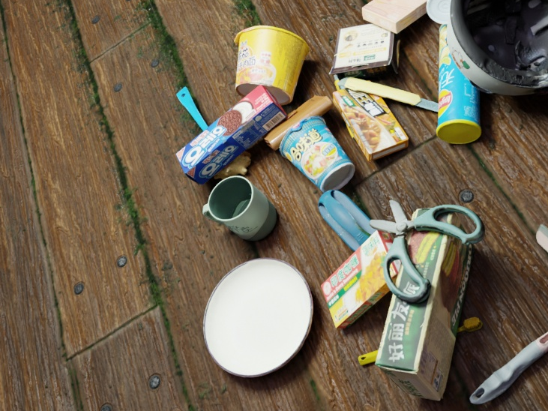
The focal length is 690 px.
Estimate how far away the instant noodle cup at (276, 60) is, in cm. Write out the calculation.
Edges: (280, 27), (280, 104)
True size parallel to the image plane ≈ 14.5 cm
Size in pixels = 104 − 27 = 77 px
Distance from the camera = focal length × true size ÷ size in pixels = 690 × 14.5 ÷ 77 = 129.9 cm
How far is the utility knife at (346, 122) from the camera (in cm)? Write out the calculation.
Edges: (334, 77), (354, 140)
True size parallel to the image plane ≈ 11.9 cm
Size in pixels = √((354 − 334)² + (140 − 77)²) = 66 px
Distance from the camera = focal length × true size ÷ size in pixels = 690 × 11.9 ÷ 66 = 124.4 cm
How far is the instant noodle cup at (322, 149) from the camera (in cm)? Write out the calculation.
Edges: (293, 126), (342, 187)
True size parallel to the image plane ≈ 13.4 cm
Size in pixels = √((342 − 293)² + (187 − 126)²) = 78 px
Distance from the camera = focal length × true size ÷ size in pixels = 690 × 13.4 ÷ 78 = 118.5 cm
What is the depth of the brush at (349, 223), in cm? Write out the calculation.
Edges: (322, 193), (366, 240)
True size parallel to the image plane ≈ 10.2 cm
Size in pixels = √((366 − 322)² + (240 − 193)²) = 64 px
Distance from the camera = focal length × true size ÷ size in pixels = 690 × 10.2 ÷ 64 = 110.0 cm
